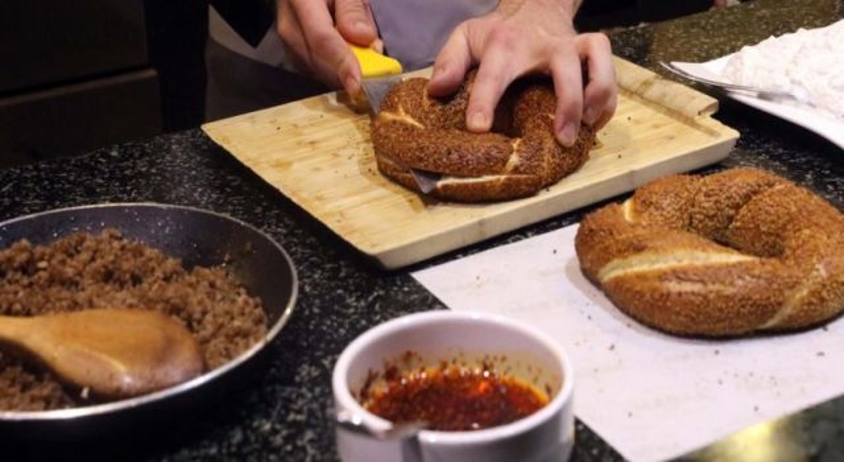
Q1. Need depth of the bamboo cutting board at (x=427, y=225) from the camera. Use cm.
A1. 96.8 cm

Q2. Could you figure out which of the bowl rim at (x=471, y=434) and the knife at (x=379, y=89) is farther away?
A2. The knife

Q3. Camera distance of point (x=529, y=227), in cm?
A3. 99.5 cm

